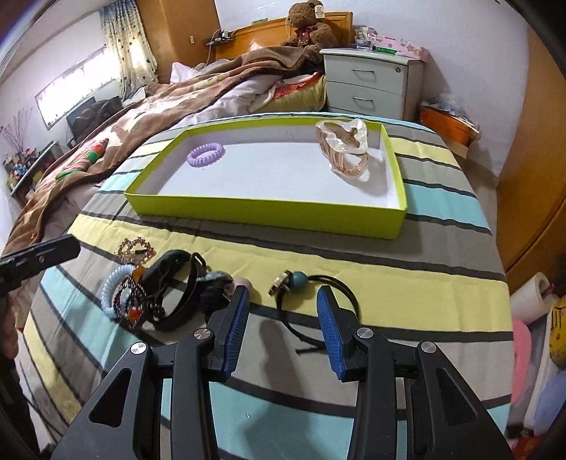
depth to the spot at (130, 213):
22.4 cm
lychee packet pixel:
No lychee packet in view
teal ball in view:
1
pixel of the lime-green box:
(269, 212)
